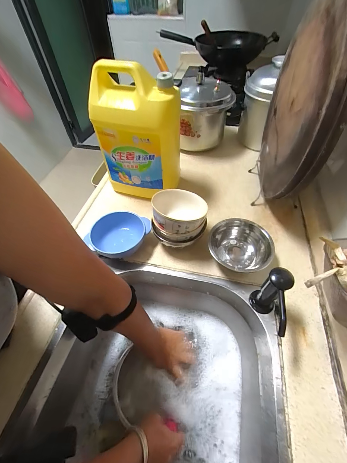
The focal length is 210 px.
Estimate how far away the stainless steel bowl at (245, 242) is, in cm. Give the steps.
Edges: (208, 246), (274, 246)
Physical size ≈ 14.3 cm
Size in the image = 274 - 208 = 66 px
Distance from the camera = focal length * physical size / size in the image = 210 * 14.3 / 66 = 45.5 cm
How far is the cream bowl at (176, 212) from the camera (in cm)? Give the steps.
Edges: (152, 211), (207, 211)
Physical size ≈ 11.7 cm
Size in the image = 207 - 152 = 55 px
Distance from the camera = focal length * physical size / size in the image = 210 * 11.7 / 55 = 44.7 cm
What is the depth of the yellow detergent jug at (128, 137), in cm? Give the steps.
Edges: (135, 61), (135, 196)
Physical size ≈ 32.8 cm
Size in the image = 196 - 61 = 135 px
Distance from the camera = focal length * physical size / size in the image = 210 * 32.8 / 135 = 51.0 cm
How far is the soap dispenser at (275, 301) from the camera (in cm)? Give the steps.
Edges: (289, 271), (278, 335)
Physical size ≈ 10.9 cm
Size in the image = sqrt((289 - 278)^2 + (335 - 271)^2) = 65 px
Distance from the camera = focal length * physical size / size in the image = 210 * 10.9 / 65 = 35.2 cm
